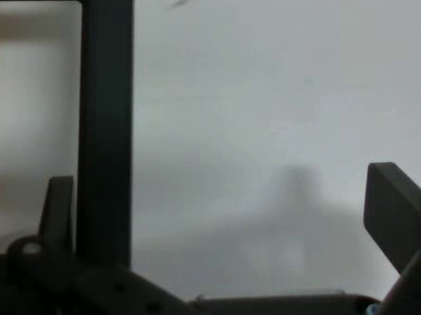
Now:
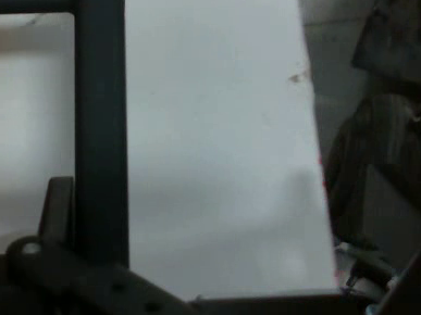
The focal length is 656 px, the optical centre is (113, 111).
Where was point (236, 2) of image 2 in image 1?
out of view
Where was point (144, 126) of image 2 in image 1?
[301, 118]
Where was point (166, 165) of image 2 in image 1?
[327, 159]
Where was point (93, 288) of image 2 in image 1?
on the gripper
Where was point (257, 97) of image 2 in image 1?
out of view
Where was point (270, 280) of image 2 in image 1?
out of view
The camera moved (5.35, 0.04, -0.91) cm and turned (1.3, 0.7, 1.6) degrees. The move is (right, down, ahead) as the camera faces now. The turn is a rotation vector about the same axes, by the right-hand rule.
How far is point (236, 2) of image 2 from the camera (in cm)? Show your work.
Same point in image 1: out of view, so can't triangulate
Estimated depth ≈ 25.2 cm
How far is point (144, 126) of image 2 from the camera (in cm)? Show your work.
Same point in image 1: (301, 118)
Lens distortion: small
With the camera's turn undone = (301, 118) rotated by (-1.3, -0.7, -1.6) degrees = (293, 128)
Shift in x = 293 − 144 = 149 px
Pixels from centre = 293 − 113 = 180 px
Depth = (focal length × move right − pixels from centre × move ahead) / shift = (656 × 5.35 − 180 × (-0.91)) / 149 = (3509.6 − (-163.8)) / 149 = 3673.4 / 149 = 24.7 cm
